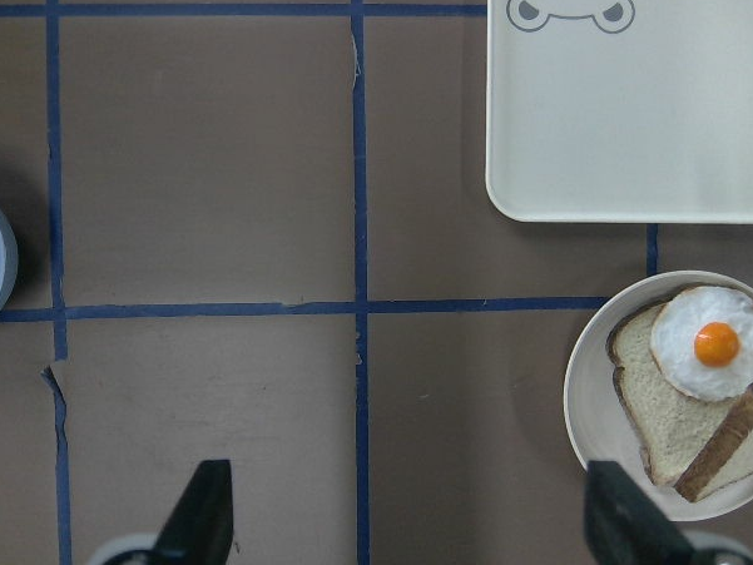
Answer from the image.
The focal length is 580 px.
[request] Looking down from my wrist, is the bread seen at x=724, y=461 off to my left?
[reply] no
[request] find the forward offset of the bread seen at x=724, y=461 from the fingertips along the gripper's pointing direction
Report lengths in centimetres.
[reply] Roughly 27.9 cm.
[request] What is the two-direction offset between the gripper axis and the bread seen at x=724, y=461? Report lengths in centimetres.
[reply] 26.9 cm to the right and 12.6 cm down.
